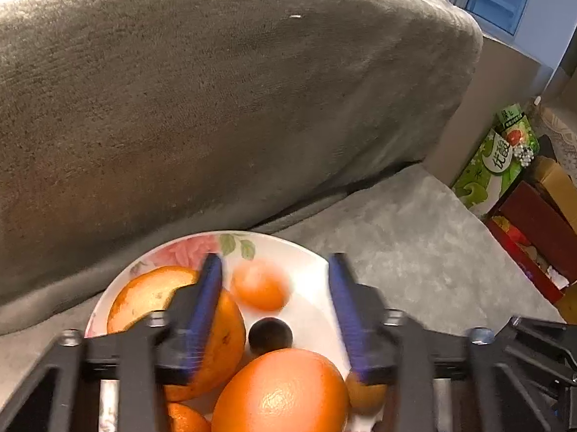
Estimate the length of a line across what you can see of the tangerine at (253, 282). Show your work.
Physical span ≈ 3.9 cm
Edge pixels: (232, 275), (289, 294)
Span in the image = √((289 − 232)² + (294 − 275)²) = 60 px
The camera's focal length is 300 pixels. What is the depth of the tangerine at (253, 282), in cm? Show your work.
Depth = focal length × physical span / span in the image = 300 × 3.9 / 60 = 19.5 cm
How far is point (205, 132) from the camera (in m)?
0.151
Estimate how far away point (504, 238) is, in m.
0.560
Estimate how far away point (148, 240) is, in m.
0.188
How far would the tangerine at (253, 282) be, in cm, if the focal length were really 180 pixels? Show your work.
Depth = focal length × physical span / span in the image = 180 × 3.9 / 60 = 11.7 cm
